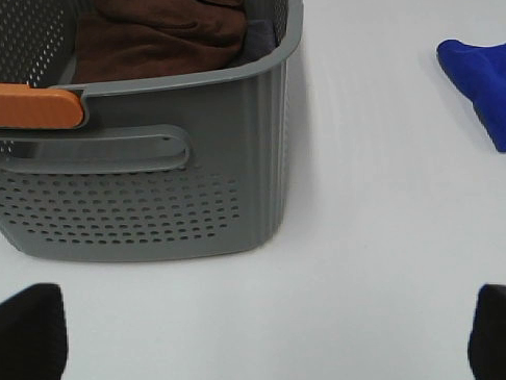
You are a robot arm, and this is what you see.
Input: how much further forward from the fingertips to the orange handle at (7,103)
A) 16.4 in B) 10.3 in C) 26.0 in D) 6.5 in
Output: D)
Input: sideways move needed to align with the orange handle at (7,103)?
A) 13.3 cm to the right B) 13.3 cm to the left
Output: B)
